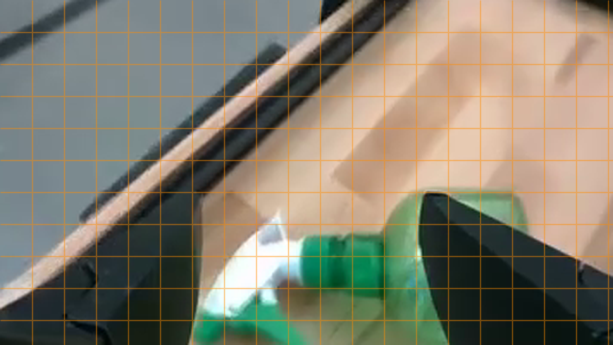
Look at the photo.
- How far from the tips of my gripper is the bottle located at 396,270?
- Looks like 190 mm.
